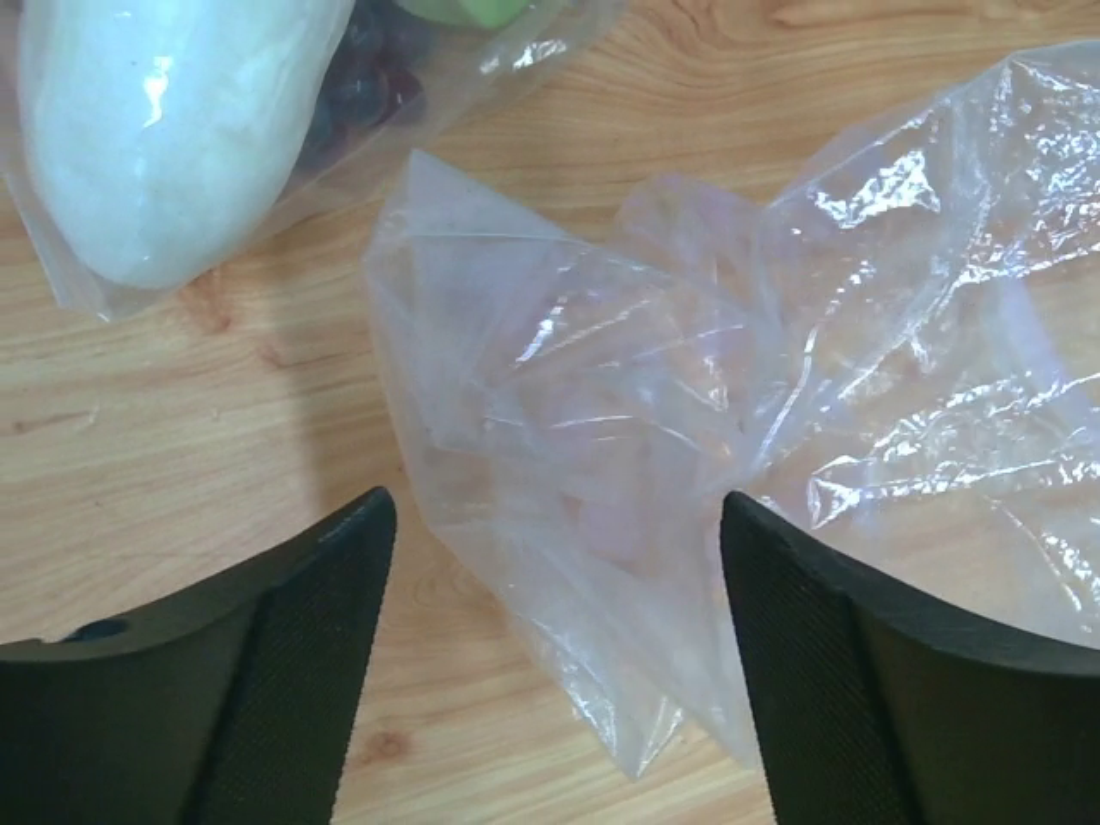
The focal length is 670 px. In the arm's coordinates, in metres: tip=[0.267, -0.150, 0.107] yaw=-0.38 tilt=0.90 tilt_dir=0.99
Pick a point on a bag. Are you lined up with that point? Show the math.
Bag: at (586, 516)
Going straight down, the gripper lands at: (495, 478)
Error right in the picture ≈ 0.033 m
Error up in the picture ≈ -0.015 m
Picture right, in the arm's axes = (cos(yaw), sin(yaw)) = (cos(-0.38), sin(-0.38)) = (0.929, -0.371)
Picture up, in the arm's axes = (-sin(yaw), cos(yaw)) = (0.371, 0.929)
Move = error right × picture right + error up × picture up = 0.033 × (0.929, -0.371) + (-0.015) × (0.371, 0.929) = (0.025, -0.026) m
Target = tip + move = (0.267, -0.150) + (0.025, -0.026) = (0.292, -0.176) m
Distance to move = √(0.025² + (-0.026)²) = 0.036 m
Lined up (within 0.02 m)? 0.036 ≥ 0.02, so no
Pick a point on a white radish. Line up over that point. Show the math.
White radish: at (164, 119)
Going straight down, the gripper lands at: (495, 478)
Error right in the picture ≈ -0.081 m
Error up in the picture ≈ 0.079 m
Picture right, in the arm's axes = (cos(yaw), sin(yaw)) = (cos(-0.38), sin(-0.38)) = (0.929, -0.371)
Picture up, in the arm's axes = (-sin(yaw), cos(yaw)) = (0.371, 0.929)
Move = error right × picture right + error up × picture up = -0.081 × (0.929, -0.371) + 0.079 × (0.371, 0.929) = (-0.046, 0.103) m
Target = tip + move = (0.267, -0.150) + (-0.046, 0.103) = (0.221, -0.047) m
Distance to move = √((-0.046)² + 0.103²) = 0.113 m
Lined up to begin with (within 0.02 m)? 0.113 ≥ 0.02, so no
